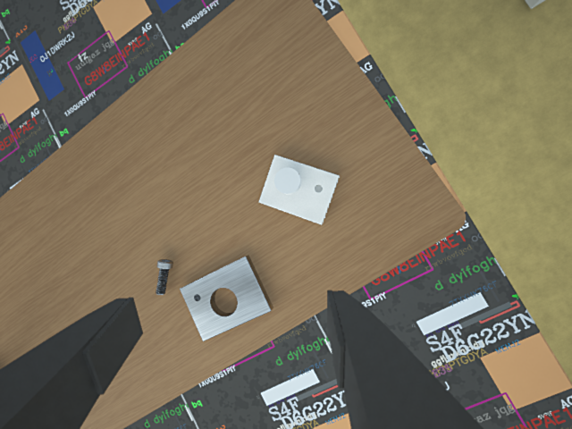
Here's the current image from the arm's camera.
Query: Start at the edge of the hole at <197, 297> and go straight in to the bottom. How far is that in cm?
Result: 0.7 centimeters
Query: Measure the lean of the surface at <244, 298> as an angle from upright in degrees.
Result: 90 deg
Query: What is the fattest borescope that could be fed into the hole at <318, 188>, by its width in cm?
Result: 0.8 centimeters
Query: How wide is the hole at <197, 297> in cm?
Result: 0.7 centimeters
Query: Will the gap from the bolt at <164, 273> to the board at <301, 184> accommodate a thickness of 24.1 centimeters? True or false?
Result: false
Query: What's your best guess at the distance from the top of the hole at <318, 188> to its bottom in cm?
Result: 0.4 centimeters
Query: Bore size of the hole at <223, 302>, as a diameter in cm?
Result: 2.9 centimeters
